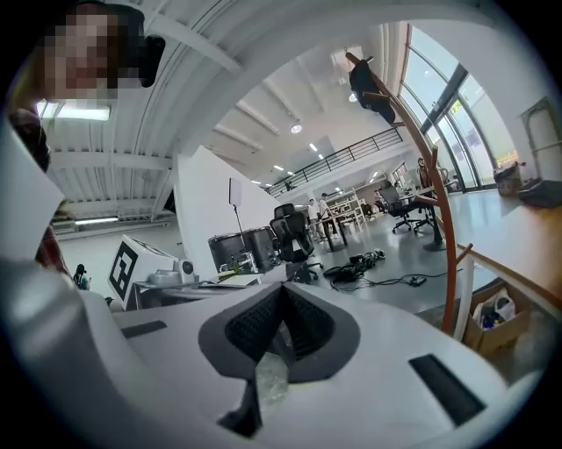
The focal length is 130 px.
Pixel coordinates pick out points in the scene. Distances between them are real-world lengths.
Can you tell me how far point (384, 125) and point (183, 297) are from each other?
781.6 cm

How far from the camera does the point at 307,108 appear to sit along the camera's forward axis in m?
4.625

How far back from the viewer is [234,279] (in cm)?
101.2

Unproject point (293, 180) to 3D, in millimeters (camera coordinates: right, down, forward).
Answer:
(541, -2126, 6946)

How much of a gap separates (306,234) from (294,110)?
554.7cm

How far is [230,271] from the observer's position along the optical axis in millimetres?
1250

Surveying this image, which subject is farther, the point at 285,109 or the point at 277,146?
the point at 277,146

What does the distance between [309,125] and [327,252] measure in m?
5.644

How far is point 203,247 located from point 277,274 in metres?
1.336

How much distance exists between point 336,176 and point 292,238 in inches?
203.73

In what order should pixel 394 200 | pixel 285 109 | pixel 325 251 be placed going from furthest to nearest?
pixel 285 109
pixel 325 251
pixel 394 200

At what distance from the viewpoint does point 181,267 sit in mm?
139

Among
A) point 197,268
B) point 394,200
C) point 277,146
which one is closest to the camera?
point 197,268

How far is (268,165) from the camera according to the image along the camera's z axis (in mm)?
6866

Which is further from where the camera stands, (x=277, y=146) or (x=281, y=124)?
(x=277, y=146)

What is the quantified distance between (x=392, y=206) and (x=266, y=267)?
2.979m

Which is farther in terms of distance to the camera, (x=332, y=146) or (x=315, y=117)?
(x=332, y=146)

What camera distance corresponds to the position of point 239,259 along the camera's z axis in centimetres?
122.8

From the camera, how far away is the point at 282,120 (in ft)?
17.035

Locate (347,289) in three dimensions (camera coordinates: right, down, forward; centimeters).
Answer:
(68.6, 75.8, 125.7)

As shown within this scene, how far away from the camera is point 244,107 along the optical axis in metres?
4.218

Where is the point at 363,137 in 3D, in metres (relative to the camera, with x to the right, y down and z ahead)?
(3.743, -3.855, 5.056)

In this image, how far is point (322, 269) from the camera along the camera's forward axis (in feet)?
6.846
